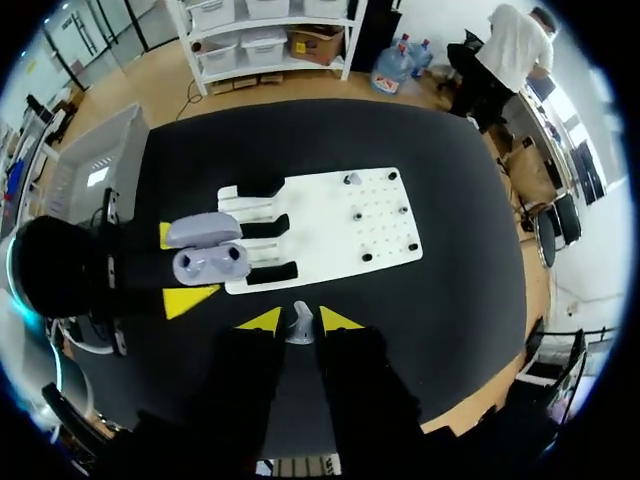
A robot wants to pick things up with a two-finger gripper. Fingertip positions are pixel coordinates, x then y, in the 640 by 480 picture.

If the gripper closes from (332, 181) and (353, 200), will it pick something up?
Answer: No

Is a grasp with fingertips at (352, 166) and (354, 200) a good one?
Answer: Yes

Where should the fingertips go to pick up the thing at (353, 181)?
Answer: [[339, 198], [359, 170]]

